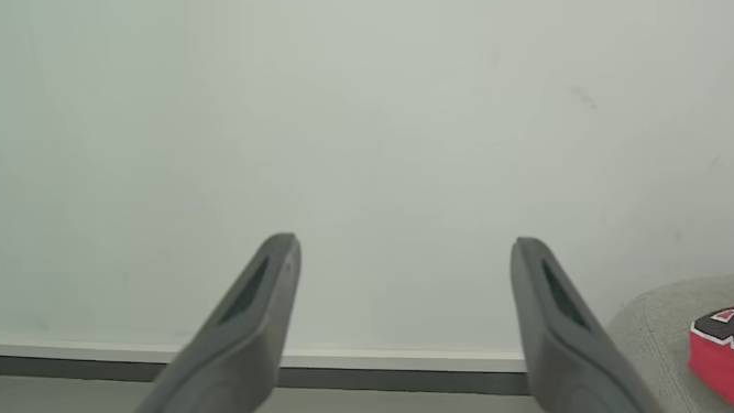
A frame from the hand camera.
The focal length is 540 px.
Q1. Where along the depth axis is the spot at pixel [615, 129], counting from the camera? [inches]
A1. 23.6

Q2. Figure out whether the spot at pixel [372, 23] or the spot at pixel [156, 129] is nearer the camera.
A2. spot at pixel [372, 23]

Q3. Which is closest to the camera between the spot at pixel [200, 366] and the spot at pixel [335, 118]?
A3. spot at pixel [200, 366]

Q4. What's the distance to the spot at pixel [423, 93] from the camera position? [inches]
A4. 24.7

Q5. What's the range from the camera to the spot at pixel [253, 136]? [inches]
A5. 27.1

